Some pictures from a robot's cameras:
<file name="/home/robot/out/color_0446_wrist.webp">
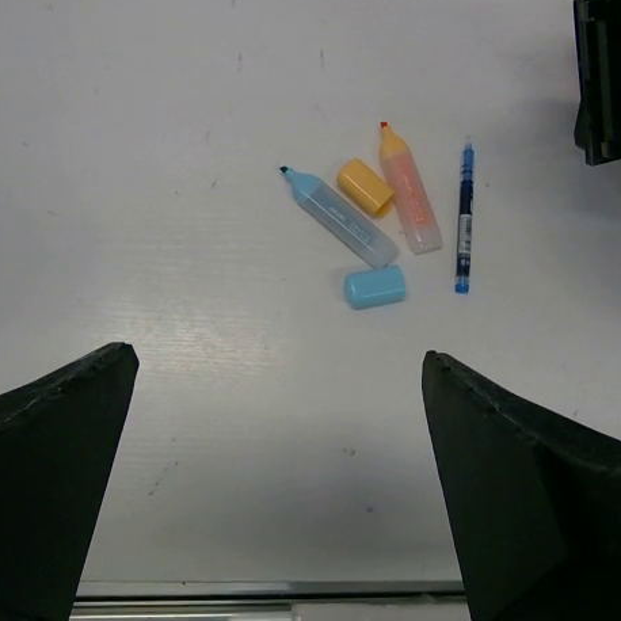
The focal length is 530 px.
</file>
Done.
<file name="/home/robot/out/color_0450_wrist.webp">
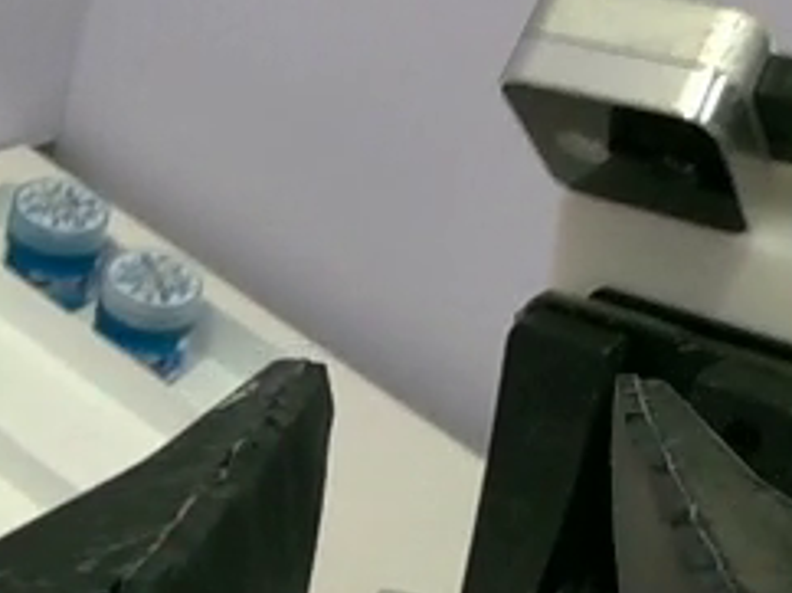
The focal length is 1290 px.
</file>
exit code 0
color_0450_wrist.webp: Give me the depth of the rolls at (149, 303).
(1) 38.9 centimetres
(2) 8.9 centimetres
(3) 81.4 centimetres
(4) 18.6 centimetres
3

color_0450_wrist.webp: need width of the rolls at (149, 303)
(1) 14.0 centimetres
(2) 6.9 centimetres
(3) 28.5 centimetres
2

